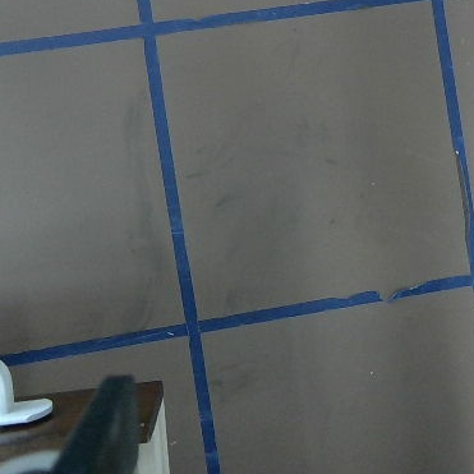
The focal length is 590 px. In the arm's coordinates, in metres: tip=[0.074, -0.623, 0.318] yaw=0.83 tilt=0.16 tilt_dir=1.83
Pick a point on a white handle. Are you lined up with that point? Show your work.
White handle: pixel (3, 410)
Where the gripper would land: (251, 257)
Gap right in the picture ≈ -0.139 m
Gap up in the picture ≈ -0.060 m
Picture right, in the arm's axes = (cos(yaw), sin(yaw)) = (cos(0.83), sin(0.83)) = (0.675, 0.738)
Picture up, in the arm's axes = (-sin(yaw), cos(yaw)) = (-0.738, 0.675)
Move = gap right × picture right + gap up × picture up = -0.139 × (0.675, 0.738) + (-0.060) × (-0.738, 0.675) = (-0.050, -0.143) m
New position = tip + move = (0.074, -0.623) + (-0.050, -0.143) = (0.024, -0.766) m
Length of the move = √((-0.050)² + (-0.143)²) = 0.151 m
Lined up (within 0.02 m)? 0.151 ≥ 0.02, so no
